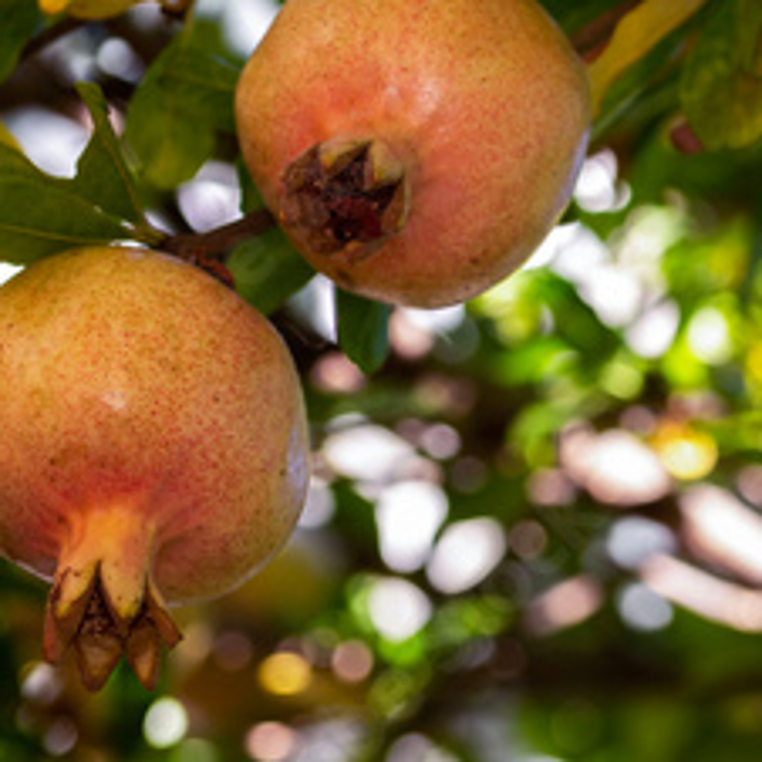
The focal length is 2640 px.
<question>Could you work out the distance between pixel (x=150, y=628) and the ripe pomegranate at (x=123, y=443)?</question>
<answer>roughly 4.7 cm</answer>
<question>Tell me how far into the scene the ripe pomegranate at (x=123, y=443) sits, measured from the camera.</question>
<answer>roughly 54.1 cm</answer>
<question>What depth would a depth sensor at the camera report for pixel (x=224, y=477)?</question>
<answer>roughly 55.1 cm</answer>
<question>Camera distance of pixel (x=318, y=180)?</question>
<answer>roughly 55.0 cm</answer>
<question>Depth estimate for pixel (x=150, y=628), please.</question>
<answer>roughly 56.3 cm</answer>
